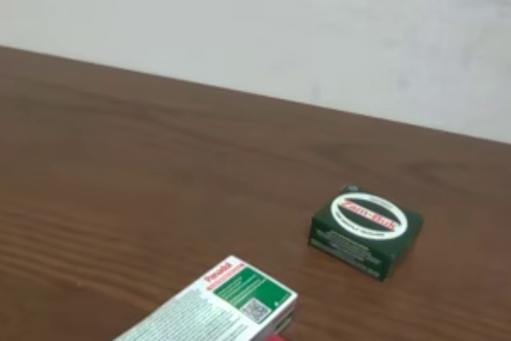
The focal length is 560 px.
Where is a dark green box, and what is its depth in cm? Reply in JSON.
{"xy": [365, 231], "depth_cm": 38.3}
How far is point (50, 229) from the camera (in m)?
0.386
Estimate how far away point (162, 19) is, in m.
0.606
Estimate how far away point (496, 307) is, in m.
0.370
